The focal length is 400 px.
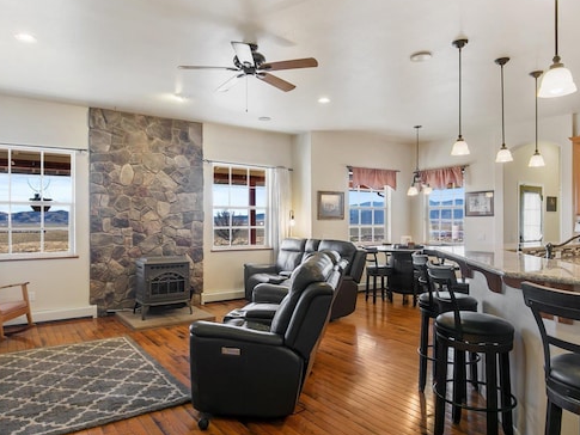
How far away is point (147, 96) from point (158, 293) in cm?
255

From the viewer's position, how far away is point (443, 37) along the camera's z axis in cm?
349

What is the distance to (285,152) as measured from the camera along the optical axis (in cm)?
726

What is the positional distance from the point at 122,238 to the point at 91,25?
3.11m

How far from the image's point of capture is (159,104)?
522 cm

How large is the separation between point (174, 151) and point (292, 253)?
2.42 metres

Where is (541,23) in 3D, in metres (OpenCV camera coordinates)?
(1.93, -1.50, 3.30)

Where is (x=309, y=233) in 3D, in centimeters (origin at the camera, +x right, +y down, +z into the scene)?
(32, 29, 700)

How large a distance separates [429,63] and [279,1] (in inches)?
74.4

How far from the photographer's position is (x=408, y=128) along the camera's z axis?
6969 mm

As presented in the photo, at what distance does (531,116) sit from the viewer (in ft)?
20.4

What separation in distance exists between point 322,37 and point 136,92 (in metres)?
2.47

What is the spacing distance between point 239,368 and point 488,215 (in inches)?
233

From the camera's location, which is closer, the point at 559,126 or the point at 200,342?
the point at 200,342

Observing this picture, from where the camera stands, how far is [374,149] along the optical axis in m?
7.83

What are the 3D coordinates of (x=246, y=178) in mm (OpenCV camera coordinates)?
(-774, -677, 6939)

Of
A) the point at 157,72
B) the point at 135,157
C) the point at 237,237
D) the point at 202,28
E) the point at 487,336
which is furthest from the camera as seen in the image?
the point at 237,237

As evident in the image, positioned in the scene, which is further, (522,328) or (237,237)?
(237,237)

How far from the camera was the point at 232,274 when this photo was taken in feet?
21.5

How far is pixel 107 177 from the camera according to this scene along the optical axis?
5.36 metres

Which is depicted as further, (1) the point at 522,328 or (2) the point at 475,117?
(2) the point at 475,117

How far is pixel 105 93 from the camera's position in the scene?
4729 millimetres

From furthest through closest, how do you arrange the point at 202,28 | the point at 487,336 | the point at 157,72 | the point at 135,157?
the point at 135,157 > the point at 157,72 > the point at 202,28 > the point at 487,336
